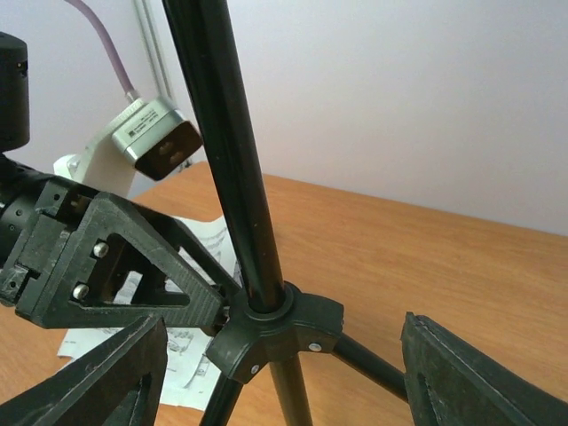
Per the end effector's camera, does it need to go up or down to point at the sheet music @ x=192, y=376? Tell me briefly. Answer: Shift down.
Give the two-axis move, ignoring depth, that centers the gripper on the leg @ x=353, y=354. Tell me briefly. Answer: Jog 34 mm right and 66 mm down.
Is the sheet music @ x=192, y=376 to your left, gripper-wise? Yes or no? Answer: Yes
